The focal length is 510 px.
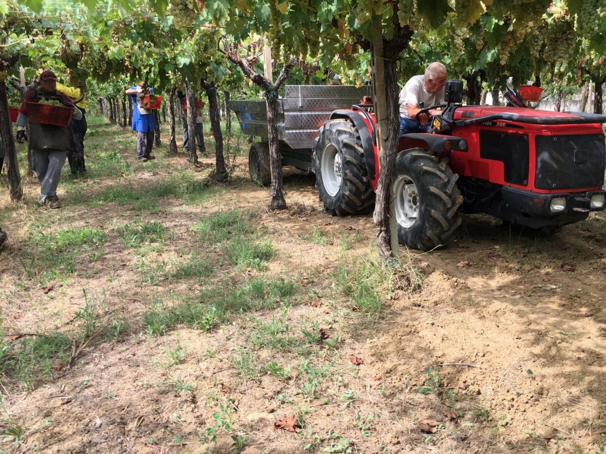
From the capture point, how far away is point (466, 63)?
7.26 meters

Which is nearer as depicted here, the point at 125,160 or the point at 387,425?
the point at 387,425

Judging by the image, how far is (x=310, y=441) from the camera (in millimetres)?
2588

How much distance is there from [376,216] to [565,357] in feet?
5.83

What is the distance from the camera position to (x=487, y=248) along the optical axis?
518cm

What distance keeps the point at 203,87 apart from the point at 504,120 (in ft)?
18.2

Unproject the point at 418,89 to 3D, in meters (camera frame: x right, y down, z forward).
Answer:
(1.24, -1.48, 5.48)

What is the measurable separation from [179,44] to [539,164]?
5.70 metres

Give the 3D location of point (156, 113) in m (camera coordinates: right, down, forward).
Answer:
(-4.62, -3.60, 16.14)

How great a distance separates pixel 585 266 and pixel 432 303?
1.75 metres

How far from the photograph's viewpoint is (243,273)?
482cm

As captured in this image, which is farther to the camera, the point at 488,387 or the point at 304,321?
the point at 304,321

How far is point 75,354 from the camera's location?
3.43 m

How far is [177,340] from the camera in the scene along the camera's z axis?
356 centimetres

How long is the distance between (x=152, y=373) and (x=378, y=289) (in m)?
1.85

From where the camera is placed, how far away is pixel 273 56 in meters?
4.08

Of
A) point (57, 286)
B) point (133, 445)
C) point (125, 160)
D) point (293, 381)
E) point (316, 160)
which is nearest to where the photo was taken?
point (133, 445)

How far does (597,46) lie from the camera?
4.23 m

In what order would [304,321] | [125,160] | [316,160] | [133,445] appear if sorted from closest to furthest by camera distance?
[133,445] → [304,321] → [316,160] → [125,160]

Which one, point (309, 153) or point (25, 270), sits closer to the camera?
point (25, 270)

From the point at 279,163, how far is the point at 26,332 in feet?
13.0

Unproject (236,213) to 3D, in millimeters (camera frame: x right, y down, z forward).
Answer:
(-901, -184, 6887)

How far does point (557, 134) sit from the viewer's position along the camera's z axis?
14.3 ft
